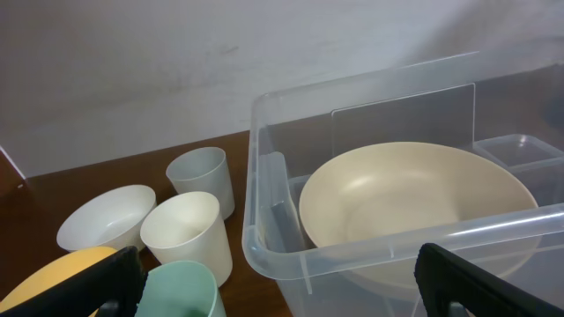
Prompt: Is the green cup inside 42 centimeters of the manipulator's finger tips?
Response: Yes.

